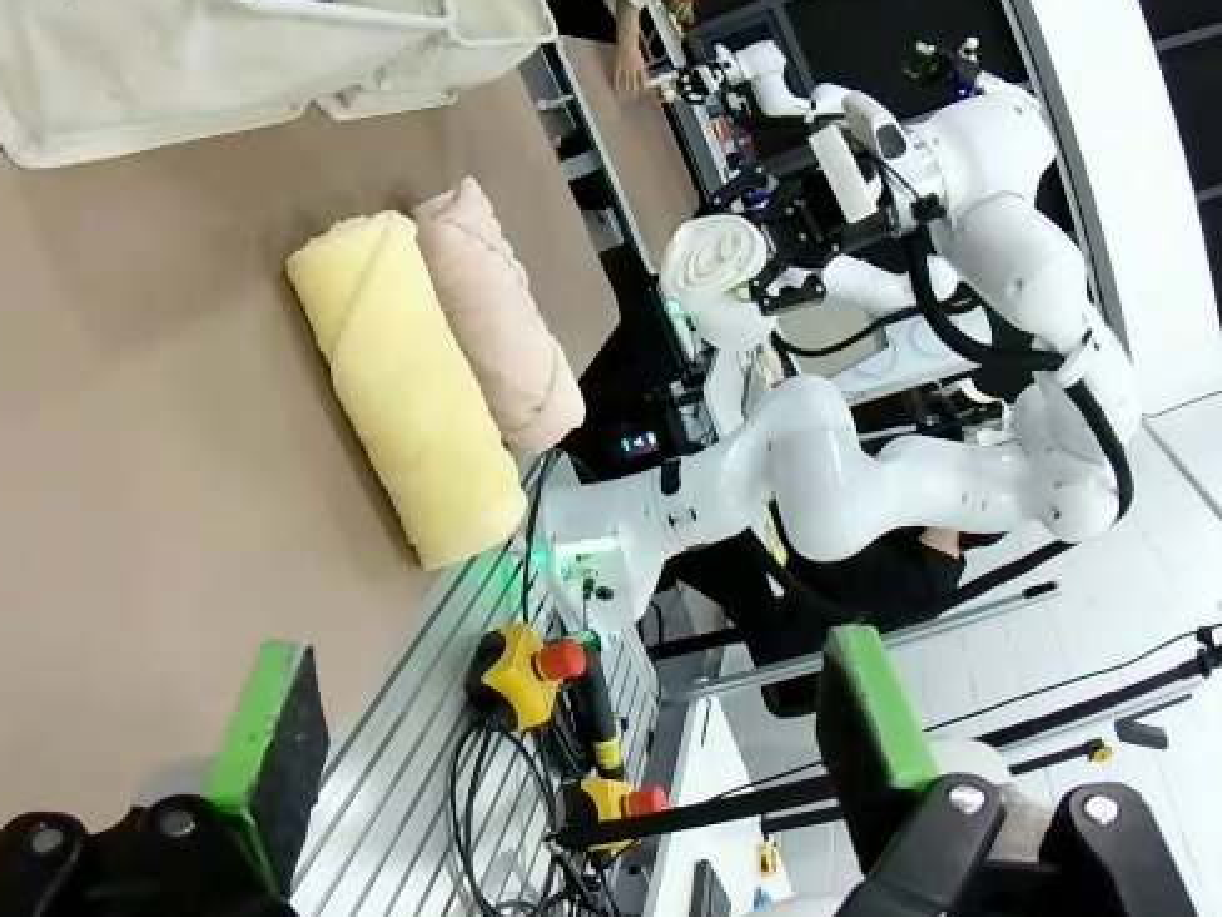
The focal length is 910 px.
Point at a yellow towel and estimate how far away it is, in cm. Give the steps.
Position in the image: (401, 377)
Edges: (339, 224), (477, 551)
Apparent span = √((477 − 339)² + (551 − 224)²) = 355 px
True span ≈ 21.0 cm
Distance = focal length × true span / apparent span = 910 × 21.0 / 355 = 53.8 cm
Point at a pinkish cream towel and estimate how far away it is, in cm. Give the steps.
Position in the image: (479, 279)
Edges: (439, 197), (555, 442)
Apparent span = √((555 − 439)² + (442 − 197)²) = 271 px
True span ≈ 20.9 cm
Distance = focal length × true span / apparent span = 910 × 20.9 / 271 = 70.2 cm
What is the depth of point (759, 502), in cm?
103.9
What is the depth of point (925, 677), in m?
2.978
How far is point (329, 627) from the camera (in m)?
0.464
